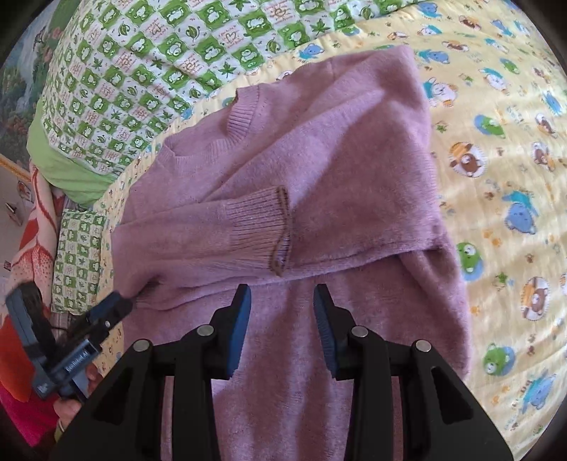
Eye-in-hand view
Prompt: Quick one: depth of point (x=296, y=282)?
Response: approx. 16.6 cm

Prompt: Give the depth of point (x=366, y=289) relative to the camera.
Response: approx. 13.3 cm

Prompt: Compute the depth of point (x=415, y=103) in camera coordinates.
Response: approx. 11.5 cm

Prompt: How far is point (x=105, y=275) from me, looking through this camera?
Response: approx. 44.0 cm

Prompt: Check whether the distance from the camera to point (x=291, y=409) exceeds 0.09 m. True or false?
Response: true

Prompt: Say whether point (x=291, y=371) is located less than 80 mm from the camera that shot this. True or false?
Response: false

